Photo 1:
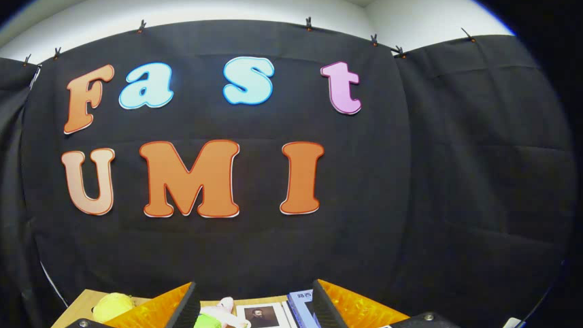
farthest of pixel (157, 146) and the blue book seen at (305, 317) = pixel (157, 146)
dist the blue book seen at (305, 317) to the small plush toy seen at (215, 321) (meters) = 0.26
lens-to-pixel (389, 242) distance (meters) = 0.98
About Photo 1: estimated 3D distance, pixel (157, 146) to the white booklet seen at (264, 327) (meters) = 0.81
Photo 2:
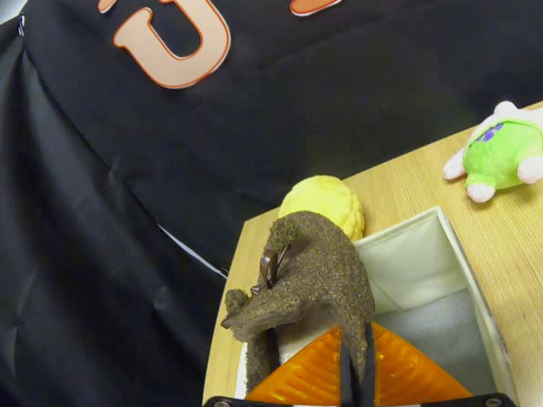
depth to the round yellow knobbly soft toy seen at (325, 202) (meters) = 0.47
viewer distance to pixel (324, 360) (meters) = 0.10
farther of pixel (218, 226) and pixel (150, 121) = pixel (218, 226)
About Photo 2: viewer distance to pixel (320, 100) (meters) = 0.65
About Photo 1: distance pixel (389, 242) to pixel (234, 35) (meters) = 1.32
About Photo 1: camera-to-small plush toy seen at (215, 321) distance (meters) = 0.45
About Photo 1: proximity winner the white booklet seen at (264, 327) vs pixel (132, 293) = white booklet seen at (264, 327)
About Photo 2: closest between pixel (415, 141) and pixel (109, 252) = pixel (415, 141)
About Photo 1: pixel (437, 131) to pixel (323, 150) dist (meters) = 0.61
